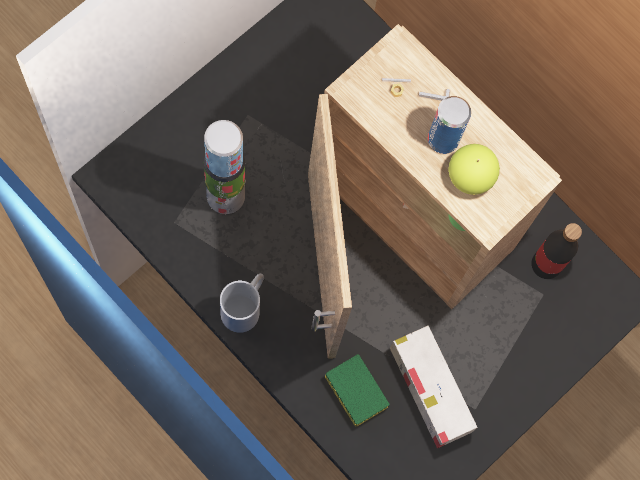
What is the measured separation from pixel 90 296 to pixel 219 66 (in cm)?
57.8

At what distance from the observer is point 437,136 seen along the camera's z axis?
7.547 feet

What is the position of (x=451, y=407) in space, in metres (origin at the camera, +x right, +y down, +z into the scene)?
(0.240, 0.306, 2.617)

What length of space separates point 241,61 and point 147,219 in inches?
14.71

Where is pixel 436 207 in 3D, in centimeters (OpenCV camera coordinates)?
(20.2, -5.6, 248.4)

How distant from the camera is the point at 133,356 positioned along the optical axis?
8.912 ft

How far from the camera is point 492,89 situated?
329.4cm

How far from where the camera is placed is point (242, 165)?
8.403ft

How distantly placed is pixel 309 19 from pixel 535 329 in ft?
2.51

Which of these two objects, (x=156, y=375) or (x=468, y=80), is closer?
(x=156, y=375)

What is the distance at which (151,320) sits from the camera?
366.5 centimetres

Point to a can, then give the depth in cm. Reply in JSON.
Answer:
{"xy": [224, 148], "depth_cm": 243.9}

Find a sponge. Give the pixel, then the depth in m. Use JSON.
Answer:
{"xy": [357, 390], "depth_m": 2.654}

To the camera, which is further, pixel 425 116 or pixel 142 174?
pixel 142 174

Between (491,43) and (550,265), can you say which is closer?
(550,265)

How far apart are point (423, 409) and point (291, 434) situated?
1.02 meters

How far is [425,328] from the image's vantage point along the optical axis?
2.65 m

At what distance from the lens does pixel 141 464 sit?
140.41 inches

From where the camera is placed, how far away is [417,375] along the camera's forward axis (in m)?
2.63
